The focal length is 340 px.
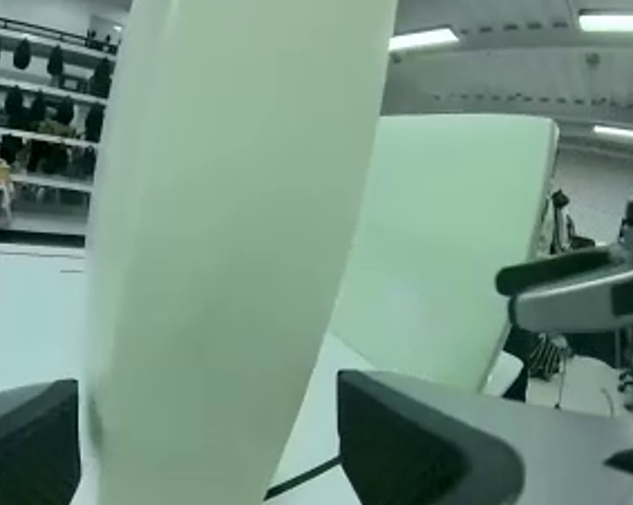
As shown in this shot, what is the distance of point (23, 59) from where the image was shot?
1776 mm

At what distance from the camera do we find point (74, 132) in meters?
2.381

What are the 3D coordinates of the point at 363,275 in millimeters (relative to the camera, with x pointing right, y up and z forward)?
(70, -35, 520)

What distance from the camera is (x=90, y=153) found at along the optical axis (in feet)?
8.297

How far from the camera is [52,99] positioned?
2118 millimetres

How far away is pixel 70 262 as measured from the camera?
0.472 metres

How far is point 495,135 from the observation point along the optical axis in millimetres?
366

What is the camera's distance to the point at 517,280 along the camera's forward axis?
0.283 m

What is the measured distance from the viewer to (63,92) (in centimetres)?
213.4

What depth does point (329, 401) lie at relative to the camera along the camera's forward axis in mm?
361
